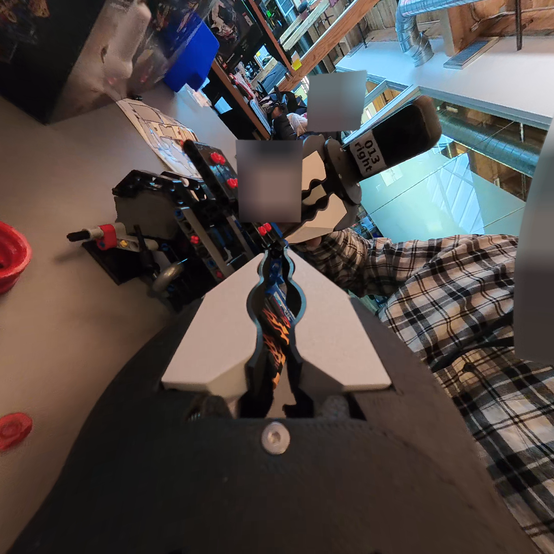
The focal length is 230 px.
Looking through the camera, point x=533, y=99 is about 2.149 metres away.
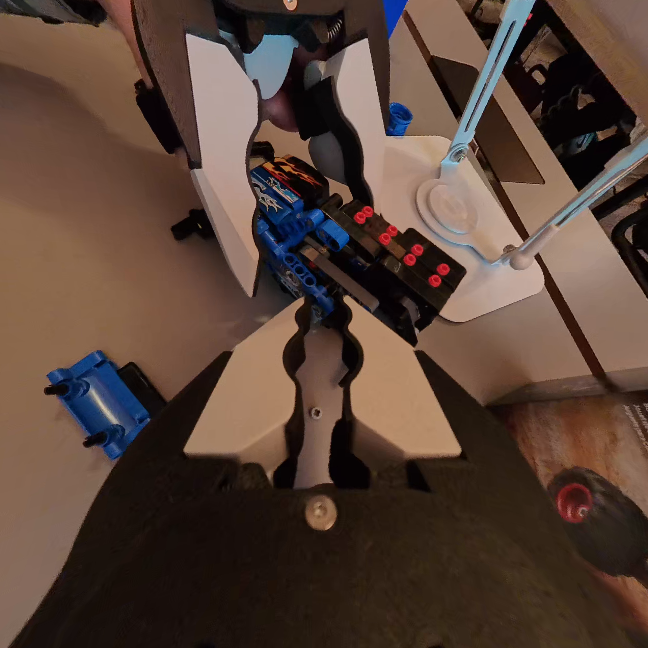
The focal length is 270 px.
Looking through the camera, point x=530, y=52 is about 1.930 metres away.
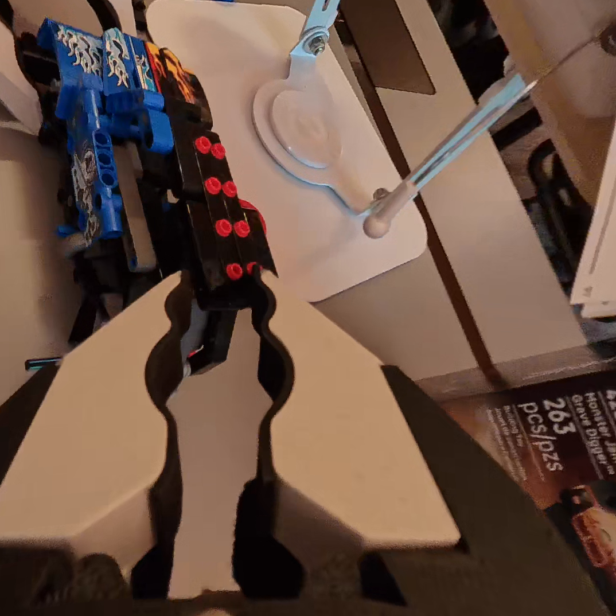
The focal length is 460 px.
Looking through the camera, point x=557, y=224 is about 1.323 metres away.
